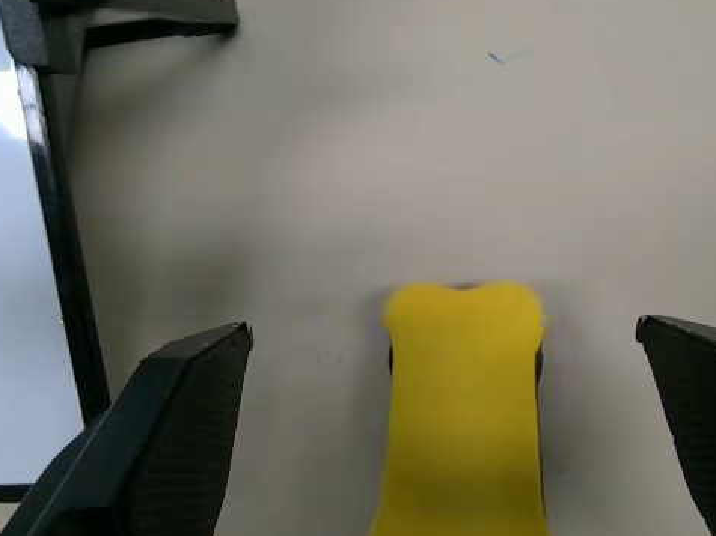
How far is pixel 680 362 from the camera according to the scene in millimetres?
87

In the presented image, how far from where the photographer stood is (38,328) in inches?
4.80

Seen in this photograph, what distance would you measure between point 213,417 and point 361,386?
0.202 ft

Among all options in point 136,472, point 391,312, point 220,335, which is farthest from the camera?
point 391,312

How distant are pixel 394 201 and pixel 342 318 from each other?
3.2cm

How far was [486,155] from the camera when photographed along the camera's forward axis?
0.491 feet

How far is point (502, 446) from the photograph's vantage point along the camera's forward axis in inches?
4.57

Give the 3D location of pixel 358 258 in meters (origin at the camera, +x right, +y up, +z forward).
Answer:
(0.000, 0.002, 0.149)

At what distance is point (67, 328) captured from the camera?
121mm

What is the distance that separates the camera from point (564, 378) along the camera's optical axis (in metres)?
0.134

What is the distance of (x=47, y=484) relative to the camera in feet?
0.199

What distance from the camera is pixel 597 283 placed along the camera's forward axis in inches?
5.45

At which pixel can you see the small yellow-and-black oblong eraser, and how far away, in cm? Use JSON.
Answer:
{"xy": [463, 446], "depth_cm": 11.7}

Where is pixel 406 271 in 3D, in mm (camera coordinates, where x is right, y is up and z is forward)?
(12, -1, 147)

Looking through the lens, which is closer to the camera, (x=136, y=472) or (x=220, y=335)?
(x=136, y=472)

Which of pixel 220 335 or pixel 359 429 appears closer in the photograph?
pixel 220 335

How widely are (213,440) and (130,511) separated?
0.077ft

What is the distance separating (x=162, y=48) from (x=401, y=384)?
113 mm
